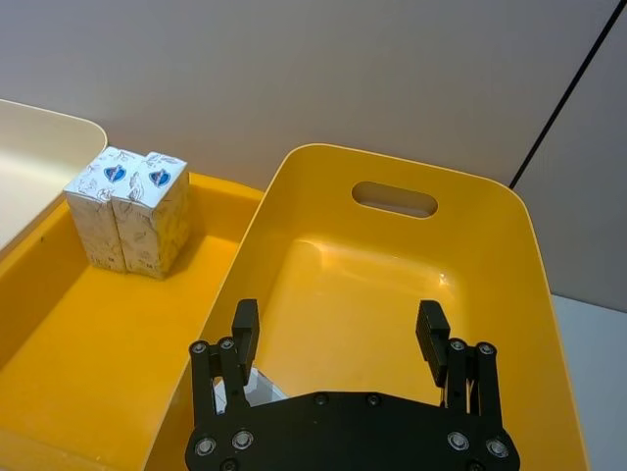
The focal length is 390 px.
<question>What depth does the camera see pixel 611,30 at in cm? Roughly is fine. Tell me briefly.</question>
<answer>Pixel 611,30 sits about 23cm away.</answer>
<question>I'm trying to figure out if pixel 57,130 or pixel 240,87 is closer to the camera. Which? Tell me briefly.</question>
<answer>Pixel 240,87 is nearer.</answer>
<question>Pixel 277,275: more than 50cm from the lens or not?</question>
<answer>no</answer>
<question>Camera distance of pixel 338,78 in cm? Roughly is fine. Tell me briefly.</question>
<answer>The depth is 30cm.</answer>
